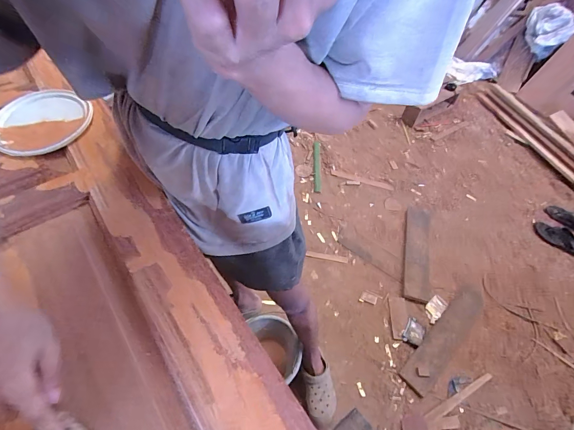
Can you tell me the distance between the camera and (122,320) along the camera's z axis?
0.425m

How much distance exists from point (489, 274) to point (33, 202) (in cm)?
180.0

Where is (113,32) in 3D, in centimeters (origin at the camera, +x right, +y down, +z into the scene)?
(-14.6, -15.4, 26.4)

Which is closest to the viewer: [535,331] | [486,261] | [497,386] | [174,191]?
[174,191]

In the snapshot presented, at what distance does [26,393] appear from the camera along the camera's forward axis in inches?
11.75

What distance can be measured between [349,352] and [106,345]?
3.405 feet

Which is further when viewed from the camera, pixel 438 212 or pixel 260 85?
pixel 438 212

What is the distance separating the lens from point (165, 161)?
46.1 centimetres

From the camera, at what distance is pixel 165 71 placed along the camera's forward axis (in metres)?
0.311

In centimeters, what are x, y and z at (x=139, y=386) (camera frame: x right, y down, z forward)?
(-17.9, 20.8, 38.0)

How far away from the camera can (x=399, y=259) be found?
1.522m

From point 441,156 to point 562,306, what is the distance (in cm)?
106.1

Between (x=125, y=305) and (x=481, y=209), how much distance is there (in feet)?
6.346

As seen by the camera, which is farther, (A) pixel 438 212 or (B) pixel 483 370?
(A) pixel 438 212

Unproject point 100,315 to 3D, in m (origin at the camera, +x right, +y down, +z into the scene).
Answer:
(-0.255, 0.137, 0.428)

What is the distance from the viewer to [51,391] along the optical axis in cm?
32.0

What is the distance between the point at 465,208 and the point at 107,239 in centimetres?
184.8

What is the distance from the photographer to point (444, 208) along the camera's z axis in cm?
179.4

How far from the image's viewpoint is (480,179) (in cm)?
200.8

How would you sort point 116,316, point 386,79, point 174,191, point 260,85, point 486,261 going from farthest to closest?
point 486,261 → point 174,191 → point 116,316 → point 386,79 → point 260,85

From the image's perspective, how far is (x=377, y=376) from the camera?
120.0cm

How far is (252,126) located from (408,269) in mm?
1305

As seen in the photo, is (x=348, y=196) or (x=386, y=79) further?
(x=348, y=196)
